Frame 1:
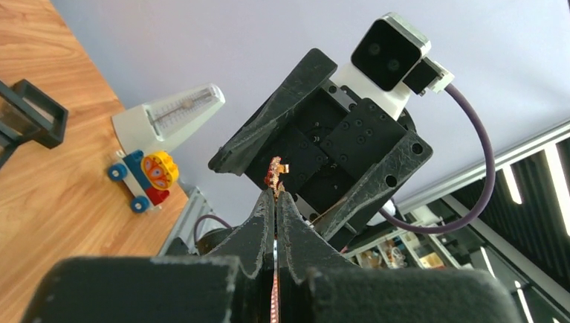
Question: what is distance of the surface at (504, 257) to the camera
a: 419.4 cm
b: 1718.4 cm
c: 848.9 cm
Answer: a

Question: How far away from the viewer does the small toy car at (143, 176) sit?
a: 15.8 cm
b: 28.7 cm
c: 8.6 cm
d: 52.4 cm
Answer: d

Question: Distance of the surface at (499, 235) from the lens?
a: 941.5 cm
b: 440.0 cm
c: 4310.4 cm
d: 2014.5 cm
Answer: b

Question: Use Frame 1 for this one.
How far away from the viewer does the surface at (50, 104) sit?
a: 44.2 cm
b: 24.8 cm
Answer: a

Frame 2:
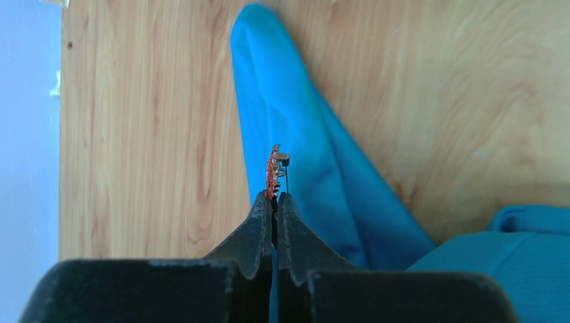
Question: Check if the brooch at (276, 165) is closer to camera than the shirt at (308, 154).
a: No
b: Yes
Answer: b

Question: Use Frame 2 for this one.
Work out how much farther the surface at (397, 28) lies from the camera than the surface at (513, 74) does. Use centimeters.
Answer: 2.7 cm.

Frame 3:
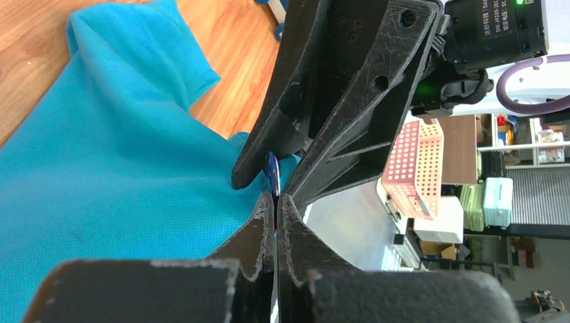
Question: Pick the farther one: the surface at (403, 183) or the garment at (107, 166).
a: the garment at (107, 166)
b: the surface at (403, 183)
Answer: b

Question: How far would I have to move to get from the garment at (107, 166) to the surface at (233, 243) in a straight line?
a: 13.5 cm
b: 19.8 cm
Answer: b

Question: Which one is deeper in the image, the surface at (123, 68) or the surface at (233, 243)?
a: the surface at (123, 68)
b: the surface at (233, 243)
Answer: a

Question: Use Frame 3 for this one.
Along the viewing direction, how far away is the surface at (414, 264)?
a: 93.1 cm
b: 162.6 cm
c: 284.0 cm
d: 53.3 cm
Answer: a

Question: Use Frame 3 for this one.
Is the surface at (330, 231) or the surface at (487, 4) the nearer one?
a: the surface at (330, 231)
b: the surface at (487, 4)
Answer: b

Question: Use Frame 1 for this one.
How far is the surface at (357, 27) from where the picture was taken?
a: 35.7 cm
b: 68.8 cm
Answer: b

